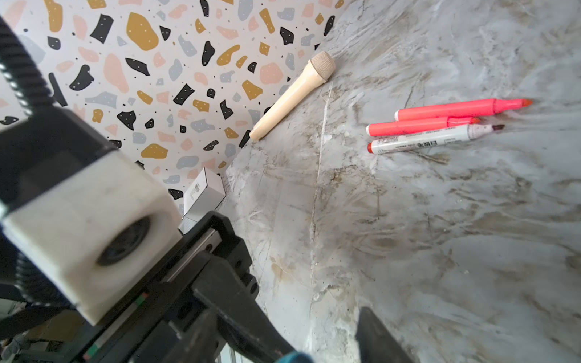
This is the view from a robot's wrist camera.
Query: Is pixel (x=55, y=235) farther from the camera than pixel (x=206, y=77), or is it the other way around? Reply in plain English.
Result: pixel (x=206, y=77)
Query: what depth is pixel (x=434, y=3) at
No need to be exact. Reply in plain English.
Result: That's 36 centimetres.
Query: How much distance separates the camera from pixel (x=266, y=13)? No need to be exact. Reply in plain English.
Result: The camera is 58 centimetres from pixel (x=266, y=13).
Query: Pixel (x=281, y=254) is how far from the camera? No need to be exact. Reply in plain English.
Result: It's about 35 centimetres away.
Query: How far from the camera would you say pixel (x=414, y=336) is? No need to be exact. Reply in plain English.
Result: It's 20 centimetres away.
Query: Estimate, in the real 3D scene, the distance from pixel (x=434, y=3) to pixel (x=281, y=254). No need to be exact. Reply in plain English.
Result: ~41 centimetres
